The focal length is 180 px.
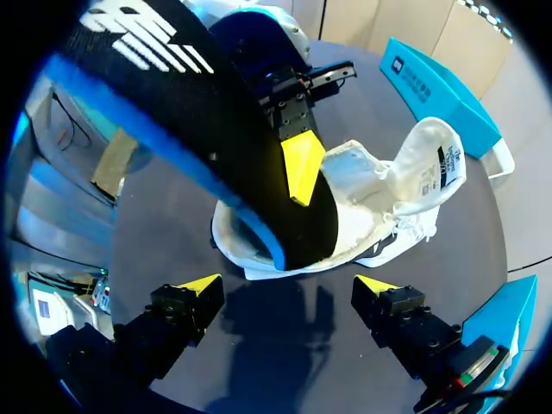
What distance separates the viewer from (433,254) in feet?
0.718

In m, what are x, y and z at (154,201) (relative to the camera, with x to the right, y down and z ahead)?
(-0.209, -0.017, 0.228)

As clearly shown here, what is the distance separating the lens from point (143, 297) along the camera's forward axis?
178 mm

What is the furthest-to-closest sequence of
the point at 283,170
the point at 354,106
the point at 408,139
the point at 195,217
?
the point at 354,106 → the point at 195,217 → the point at 408,139 → the point at 283,170

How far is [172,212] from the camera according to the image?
224 millimetres

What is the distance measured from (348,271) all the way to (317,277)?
4.0cm

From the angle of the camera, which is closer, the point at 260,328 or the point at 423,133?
the point at 423,133

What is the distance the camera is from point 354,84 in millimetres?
355

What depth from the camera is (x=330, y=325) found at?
0.186m

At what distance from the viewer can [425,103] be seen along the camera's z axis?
28.0cm

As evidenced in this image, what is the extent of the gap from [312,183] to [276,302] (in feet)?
0.511

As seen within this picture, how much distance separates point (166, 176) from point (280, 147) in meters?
0.244

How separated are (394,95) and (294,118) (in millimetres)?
466

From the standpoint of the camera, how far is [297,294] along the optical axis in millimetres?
199

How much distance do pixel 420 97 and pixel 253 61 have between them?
1.421 ft

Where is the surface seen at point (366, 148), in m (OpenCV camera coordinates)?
(0.133, -0.108, 0.277)

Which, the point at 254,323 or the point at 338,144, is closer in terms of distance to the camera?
the point at 254,323

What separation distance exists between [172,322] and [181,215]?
0.206 metres

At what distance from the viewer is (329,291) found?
0.201 meters

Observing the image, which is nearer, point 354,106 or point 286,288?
point 286,288

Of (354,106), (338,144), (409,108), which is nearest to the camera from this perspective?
(338,144)

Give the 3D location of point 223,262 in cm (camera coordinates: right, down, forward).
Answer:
(-7.9, 6.2, 20.7)

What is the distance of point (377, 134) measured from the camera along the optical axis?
11.56 inches
